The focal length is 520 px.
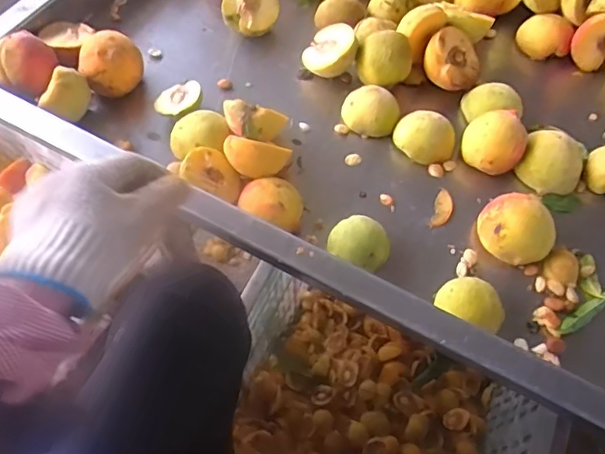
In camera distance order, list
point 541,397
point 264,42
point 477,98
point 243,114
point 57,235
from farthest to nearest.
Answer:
point 264,42 → point 477,98 → point 243,114 → point 541,397 → point 57,235

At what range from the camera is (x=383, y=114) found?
0.532 meters

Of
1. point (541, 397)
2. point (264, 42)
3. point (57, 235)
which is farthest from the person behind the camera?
point (264, 42)

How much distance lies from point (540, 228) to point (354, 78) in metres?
0.261

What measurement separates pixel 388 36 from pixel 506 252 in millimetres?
251

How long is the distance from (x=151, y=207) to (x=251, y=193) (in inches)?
5.39

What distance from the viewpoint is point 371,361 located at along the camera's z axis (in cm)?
73.9

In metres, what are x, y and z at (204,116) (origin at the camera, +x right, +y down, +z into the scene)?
(-0.094, -0.107, 0.507)

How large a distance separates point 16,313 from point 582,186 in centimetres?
49.2

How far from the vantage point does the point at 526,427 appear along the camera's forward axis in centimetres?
58.8

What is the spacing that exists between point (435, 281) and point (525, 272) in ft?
0.270

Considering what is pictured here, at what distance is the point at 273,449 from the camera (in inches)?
26.15

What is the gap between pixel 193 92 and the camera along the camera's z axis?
53.7 cm

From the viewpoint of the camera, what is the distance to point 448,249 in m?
0.475

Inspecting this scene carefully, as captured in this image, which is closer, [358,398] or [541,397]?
[541,397]

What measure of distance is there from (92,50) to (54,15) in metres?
0.107

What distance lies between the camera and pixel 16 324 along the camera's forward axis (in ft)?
0.888

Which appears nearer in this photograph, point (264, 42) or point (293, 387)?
point (264, 42)

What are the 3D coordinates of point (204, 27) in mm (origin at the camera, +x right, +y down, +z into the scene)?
(-116, -238, 624)

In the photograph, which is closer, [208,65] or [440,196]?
[440,196]

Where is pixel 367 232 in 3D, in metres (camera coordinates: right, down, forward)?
(0.055, 0.004, 0.446)

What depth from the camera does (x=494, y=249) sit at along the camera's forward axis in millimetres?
459

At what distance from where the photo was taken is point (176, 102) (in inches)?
20.90
